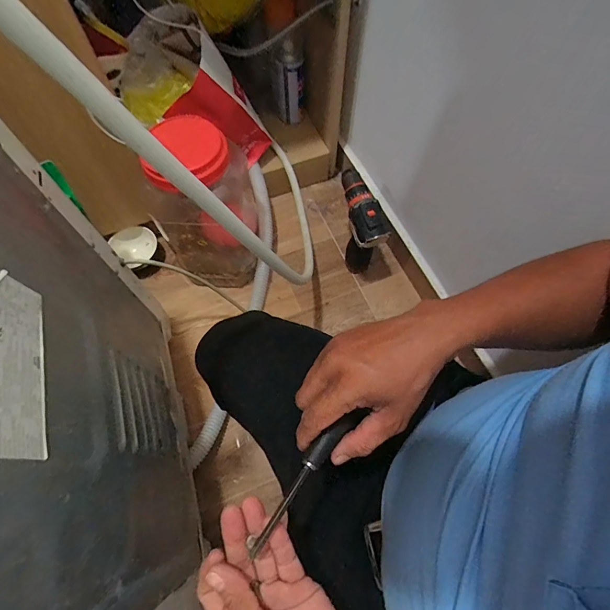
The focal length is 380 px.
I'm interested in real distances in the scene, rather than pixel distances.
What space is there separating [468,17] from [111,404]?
58.5 centimetres

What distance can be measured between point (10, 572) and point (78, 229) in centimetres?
36.4

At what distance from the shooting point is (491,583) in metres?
0.228

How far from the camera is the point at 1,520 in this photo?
220 millimetres

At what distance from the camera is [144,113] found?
2.185 ft

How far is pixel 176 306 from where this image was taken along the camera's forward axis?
84.2 centimetres

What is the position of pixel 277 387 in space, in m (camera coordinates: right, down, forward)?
(-0.042, 0.123, 0.562)

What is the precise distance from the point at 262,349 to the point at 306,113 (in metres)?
0.622

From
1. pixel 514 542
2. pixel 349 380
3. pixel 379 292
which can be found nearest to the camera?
pixel 514 542

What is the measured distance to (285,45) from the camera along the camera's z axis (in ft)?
2.598

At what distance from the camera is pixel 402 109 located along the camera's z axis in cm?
87.7

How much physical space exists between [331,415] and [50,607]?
8.42 inches

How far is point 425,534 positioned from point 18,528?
28.0 centimetres

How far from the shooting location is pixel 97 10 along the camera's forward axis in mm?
741

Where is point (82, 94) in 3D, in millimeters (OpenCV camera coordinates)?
(-128, -121, 218)

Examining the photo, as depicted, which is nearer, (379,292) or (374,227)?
(374,227)

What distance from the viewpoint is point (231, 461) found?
70.9cm

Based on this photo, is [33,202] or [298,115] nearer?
[33,202]

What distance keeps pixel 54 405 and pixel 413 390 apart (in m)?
0.282

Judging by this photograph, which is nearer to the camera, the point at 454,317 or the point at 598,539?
the point at 598,539

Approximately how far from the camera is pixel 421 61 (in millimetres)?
679

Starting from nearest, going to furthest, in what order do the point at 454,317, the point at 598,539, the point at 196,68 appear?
the point at 598,539, the point at 454,317, the point at 196,68

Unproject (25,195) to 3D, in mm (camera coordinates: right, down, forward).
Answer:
(-262, -103, 356)
